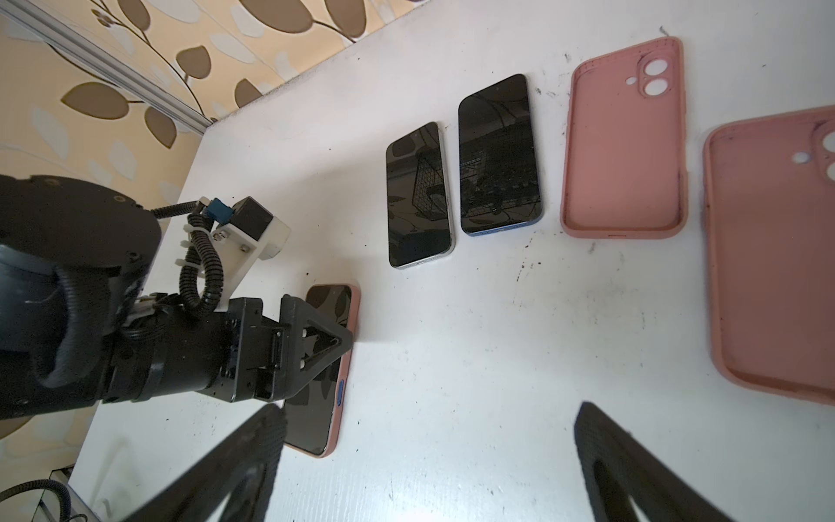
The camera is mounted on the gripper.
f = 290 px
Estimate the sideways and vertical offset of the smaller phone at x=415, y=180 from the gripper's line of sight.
0.9 centimetres left and 1.4 centimetres up
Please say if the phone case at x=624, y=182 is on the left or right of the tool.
right
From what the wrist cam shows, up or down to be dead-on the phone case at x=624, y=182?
up
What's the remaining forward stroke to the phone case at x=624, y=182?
approx. 14.8 centimetres
